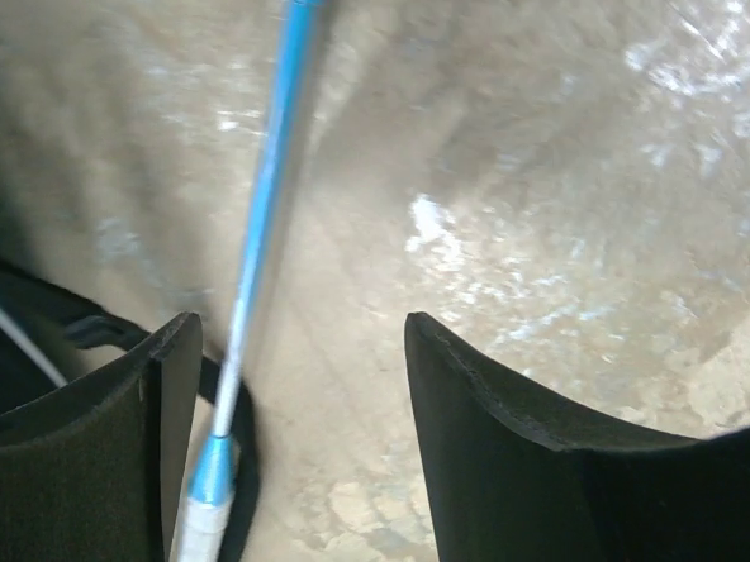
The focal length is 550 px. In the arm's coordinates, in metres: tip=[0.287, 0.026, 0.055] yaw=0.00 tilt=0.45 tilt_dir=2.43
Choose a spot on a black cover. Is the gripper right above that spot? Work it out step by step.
Black cover: pixel (561, 485)
Spot straight below the gripper: (349, 241)
Gap right in the image ≈ 0.054 m
Gap up in the image ≈ 0.046 m, after correcting for the viewing angle (in raw pixels, the point is below the landing spot)
Image right, in the arm's axes = (cos(yaw), sin(yaw)) = (cos(0.00), sin(0.00)) = (1.000, 0.000)
Image up, in the arm's axes = (-sin(yaw), cos(yaw)) = (0.000, 1.000)
Move = gap right · image right + gap up · image up = 0.054 · (1.000, 0.000) + 0.046 · (0.000, 1.000) = (0.054, 0.046) m
Goal = tip + move = (0.287, 0.026) + (0.054, 0.046) = (0.341, 0.072) m
Distance to move = √(0.054² + 0.046²) = 0.071 m
Lined up (within 0.02 m)? 0.071 ≥ 0.02, so no
